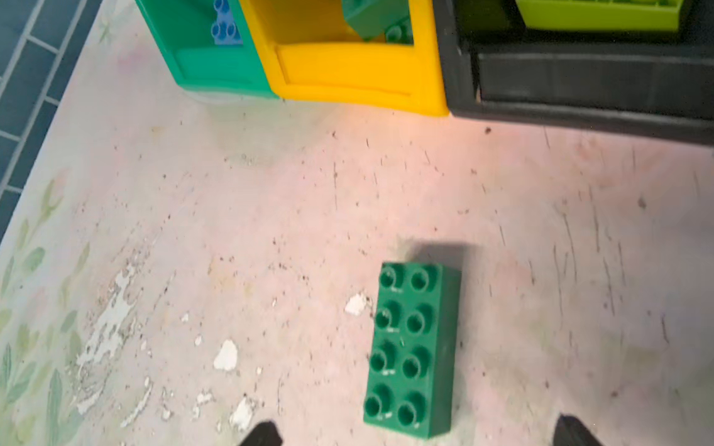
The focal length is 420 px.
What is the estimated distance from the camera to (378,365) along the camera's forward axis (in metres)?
0.182

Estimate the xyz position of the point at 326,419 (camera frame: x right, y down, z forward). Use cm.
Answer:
(-1.3, 9.1, 22.0)

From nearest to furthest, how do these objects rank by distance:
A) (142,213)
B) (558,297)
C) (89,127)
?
(558,297) < (142,213) < (89,127)

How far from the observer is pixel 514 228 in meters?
0.180

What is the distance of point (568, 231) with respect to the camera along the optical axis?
165 mm

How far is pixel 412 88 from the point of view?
7.34 inches

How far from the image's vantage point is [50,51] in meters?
0.642

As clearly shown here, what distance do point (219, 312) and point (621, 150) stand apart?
0.818 feet

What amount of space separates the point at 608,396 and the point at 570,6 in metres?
0.141

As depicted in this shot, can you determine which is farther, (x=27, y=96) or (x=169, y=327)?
(x=27, y=96)

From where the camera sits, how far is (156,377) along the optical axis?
1.042 feet

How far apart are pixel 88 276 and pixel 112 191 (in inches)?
2.96

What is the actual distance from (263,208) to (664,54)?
0.772 ft

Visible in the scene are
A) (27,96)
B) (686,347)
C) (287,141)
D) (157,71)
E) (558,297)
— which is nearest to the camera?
(686,347)

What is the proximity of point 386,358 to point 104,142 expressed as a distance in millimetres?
432

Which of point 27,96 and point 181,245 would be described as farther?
point 27,96

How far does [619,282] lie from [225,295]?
0.232 m

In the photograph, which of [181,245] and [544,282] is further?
[181,245]

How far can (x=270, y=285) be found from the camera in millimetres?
268

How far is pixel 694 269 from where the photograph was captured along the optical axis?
13.6 centimetres

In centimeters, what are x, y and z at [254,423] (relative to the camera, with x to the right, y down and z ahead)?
(-5.4, 10.3, 25.0)

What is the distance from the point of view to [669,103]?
0.122m

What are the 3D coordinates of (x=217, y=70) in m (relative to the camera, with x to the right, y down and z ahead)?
(-0.093, -0.097, 0.298)
